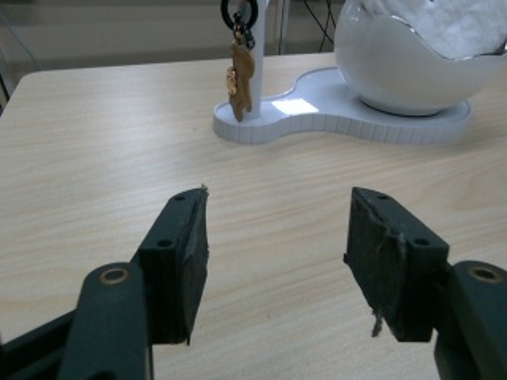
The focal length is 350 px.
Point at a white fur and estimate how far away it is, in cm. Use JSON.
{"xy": [465, 27], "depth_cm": 25.7}
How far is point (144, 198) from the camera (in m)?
0.203
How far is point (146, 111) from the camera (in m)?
0.309
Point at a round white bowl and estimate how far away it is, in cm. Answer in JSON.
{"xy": [406, 81], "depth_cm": 25.9}
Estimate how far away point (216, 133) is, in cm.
27.8
